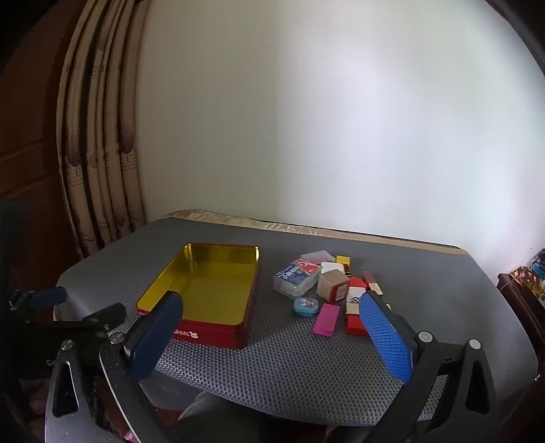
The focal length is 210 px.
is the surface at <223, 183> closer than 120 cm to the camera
yes
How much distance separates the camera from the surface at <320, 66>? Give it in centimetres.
Somewhere near 46.9 cm.
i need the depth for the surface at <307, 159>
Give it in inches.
That's 23.5 in.
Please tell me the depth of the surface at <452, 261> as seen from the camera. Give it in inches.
Roughly 17.3 in.
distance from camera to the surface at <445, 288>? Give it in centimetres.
Maybe 33.5 cm.
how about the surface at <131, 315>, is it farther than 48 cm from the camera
no
